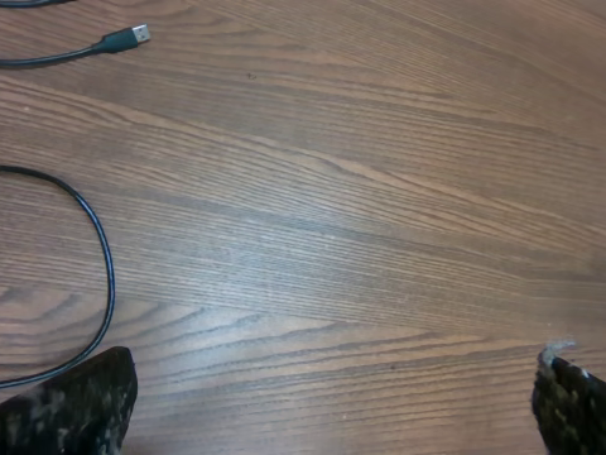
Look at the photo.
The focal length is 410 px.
- Work out how far pixel (505, 161) is from the camera's viewpoint. In mm, please. Leave out the unit.
= 490
- Give me the depth of pixel (559, 322). In mm, please. Leave out the unit.
= 459
- Pixel (421, 52) is how far from the camera in mm? Leave out the unit.
= 488
- Between pixel (366, 47) and pixel (106, 60), how far is it in mm? Leave out the unit.
= 266
- What's the camera's distance to pixel (493, 310) in mm? Leave out the unit.
= 434
- distance camera pixel (380, 186)
In mm, please. Leave out the unit.
= 426
- Quick one: depth of pixel (366, 47) in mm? Leave out the unit.
= 463
